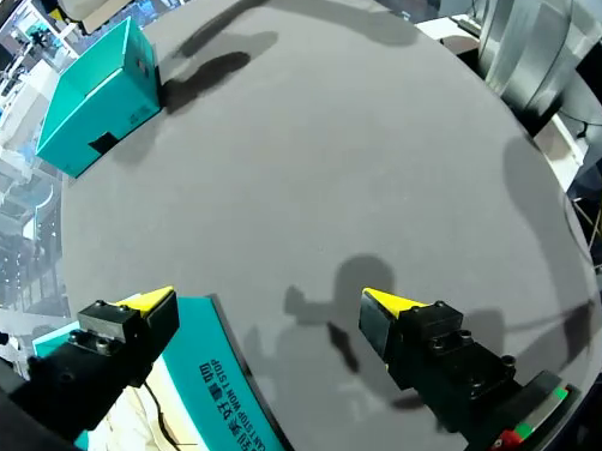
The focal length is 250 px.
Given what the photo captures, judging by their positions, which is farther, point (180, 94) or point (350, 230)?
point (180, 94)

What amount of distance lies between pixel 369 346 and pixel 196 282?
0.811ft

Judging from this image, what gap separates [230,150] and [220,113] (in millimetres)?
91

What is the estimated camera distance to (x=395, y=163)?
13.23 inches

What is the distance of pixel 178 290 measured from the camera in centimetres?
33.1

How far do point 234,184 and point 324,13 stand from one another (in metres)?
0.485

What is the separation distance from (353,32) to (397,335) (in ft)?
1.858

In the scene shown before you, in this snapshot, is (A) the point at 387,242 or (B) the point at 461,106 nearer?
(A) the point at 387,242

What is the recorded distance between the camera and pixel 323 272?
313mm

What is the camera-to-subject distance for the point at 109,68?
1.668 ft

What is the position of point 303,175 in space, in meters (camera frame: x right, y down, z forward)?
(0.004, -0.069, 0.351)

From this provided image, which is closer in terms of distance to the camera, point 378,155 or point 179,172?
point 378,155

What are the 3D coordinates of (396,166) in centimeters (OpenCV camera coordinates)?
(13.6, -8.1, 33.5)

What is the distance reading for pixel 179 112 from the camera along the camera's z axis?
425 millimetres

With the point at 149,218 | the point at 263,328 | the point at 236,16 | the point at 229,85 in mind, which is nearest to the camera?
the point at 263,328

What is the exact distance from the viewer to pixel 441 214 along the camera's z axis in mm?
308

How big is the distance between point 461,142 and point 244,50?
0.470m

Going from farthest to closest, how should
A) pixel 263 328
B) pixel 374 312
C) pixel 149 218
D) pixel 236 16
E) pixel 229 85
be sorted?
1. pixel 236 16
2. pixel 229 85
3. pixel 149 218
4. pixel 263 328
5. pixel 374 312

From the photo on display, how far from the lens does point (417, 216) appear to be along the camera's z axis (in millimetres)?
313

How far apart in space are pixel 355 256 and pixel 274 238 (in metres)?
0.108

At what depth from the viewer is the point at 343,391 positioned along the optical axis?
269 millimetres

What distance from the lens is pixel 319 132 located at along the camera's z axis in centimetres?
36.5

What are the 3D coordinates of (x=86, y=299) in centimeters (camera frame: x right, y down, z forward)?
(-40.8, 15.8, 34.8)
